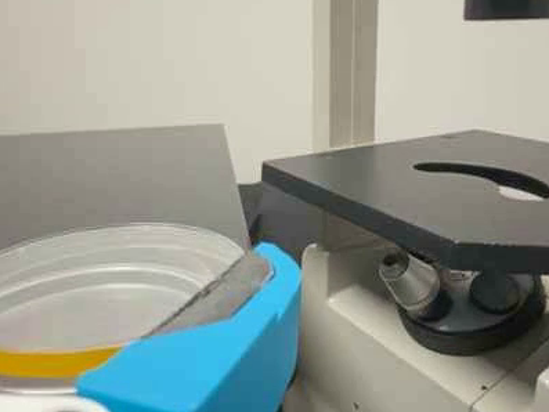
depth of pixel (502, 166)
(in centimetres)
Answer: Roughly 32.5 centimetres.
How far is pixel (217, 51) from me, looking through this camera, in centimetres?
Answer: Around 100.8 centimetres.
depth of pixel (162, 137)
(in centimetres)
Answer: It's about 54.7 centimetres away.
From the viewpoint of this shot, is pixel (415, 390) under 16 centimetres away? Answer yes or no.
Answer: no
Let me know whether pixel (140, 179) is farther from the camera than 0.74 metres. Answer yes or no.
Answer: no
